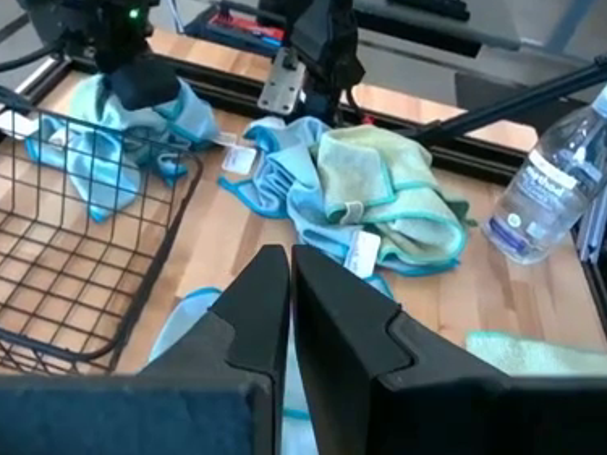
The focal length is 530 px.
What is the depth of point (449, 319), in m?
0.545
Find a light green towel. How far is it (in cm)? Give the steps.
Location: (384, 193)
Opposite edges: (320, 139), (460, 252)
Apparent span = sqrt((460 - 320)^2 + (252 - 139)^2) = 180 px
Actual span: about 20.1 cm
Distance = focal length * actual span / apparent span = 530 * 20.1 / 180 = 59.2 cm
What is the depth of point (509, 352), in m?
0.484
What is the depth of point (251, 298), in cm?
7.8
